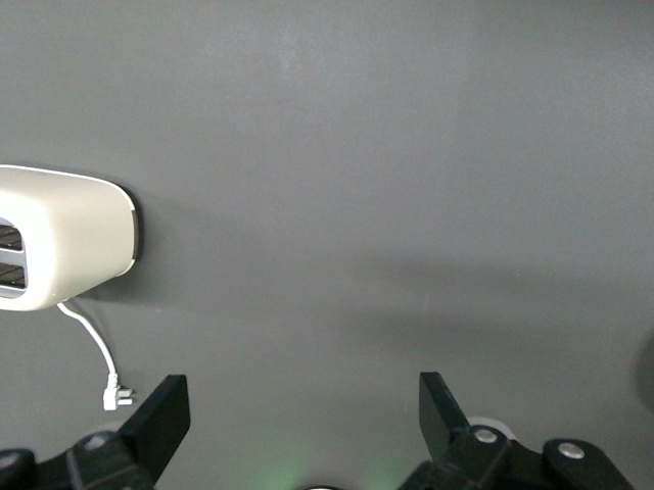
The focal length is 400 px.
Is the toaster beyond where the jaws end up after a 500 millimetres advance along their pointing direction?
A: No B: Yes
A
What lateral and vertical jog brings the TCP onto the line toward the toaster?
A: 266 millimetres left and 38 millimetres down B: 266 millimetres left and 38 millimetres up C: 266 millimetres right and 38 millimetres up D: 266 millimetres right and 38 millimetres down
B
